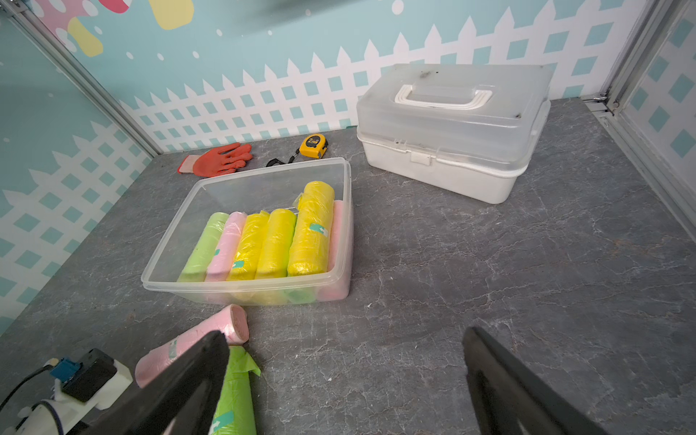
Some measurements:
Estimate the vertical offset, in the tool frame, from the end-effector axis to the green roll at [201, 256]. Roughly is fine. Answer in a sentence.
Move 0.16 m down.
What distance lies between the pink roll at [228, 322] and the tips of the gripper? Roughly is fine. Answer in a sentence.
I estimate 0.29 m.
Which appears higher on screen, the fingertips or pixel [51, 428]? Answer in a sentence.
The fingertips are higher in the photo.
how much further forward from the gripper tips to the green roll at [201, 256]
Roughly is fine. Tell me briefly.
0.27 m ahead.
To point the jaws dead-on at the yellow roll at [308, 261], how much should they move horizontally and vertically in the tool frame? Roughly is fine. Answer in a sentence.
Go 0.04 m left and 0.10 m down.
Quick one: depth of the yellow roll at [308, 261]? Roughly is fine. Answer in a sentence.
It's roughly 0.29 m from the lens.
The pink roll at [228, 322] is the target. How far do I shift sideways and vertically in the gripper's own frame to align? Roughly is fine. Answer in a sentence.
It's 0.15 m left and 0.18 m down.
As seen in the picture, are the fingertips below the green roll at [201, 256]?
Yes.
